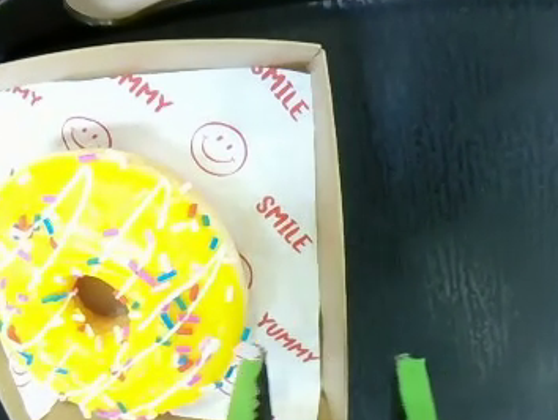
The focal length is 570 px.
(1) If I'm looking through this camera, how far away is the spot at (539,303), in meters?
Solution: about 0.182 m
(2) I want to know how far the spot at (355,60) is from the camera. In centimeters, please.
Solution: about 15.9 cm
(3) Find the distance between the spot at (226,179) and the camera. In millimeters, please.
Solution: about 160 mm
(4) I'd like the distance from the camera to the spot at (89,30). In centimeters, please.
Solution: about 16.4 cm
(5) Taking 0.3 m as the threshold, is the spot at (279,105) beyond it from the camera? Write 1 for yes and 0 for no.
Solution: 0
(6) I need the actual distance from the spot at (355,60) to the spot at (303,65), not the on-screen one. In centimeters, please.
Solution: about 1.8 cm
